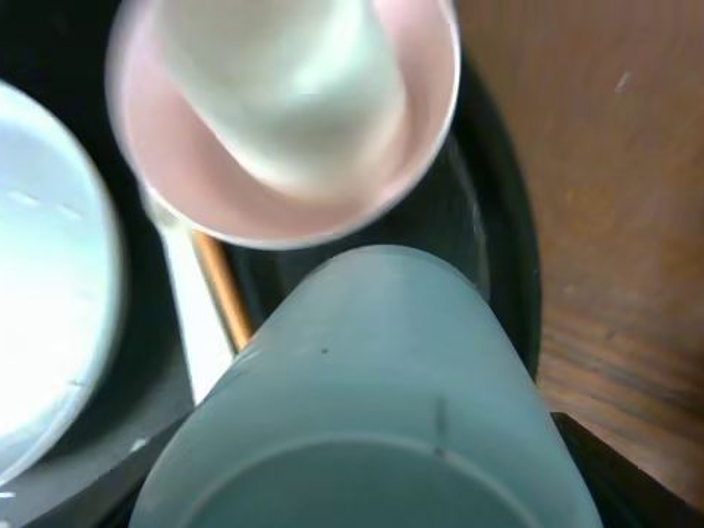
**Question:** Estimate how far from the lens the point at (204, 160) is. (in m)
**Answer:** Approximately 0.173 metres.

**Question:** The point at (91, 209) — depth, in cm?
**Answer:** Somewhere near 22.3 centimetres.

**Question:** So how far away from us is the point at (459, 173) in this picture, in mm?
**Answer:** 201 millimetres or so.

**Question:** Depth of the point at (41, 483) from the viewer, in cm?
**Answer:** Maybe 21.4 centimetres.

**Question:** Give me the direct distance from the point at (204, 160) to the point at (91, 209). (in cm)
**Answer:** 8.4 centimetres

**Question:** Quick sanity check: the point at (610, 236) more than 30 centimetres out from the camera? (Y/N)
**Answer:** N

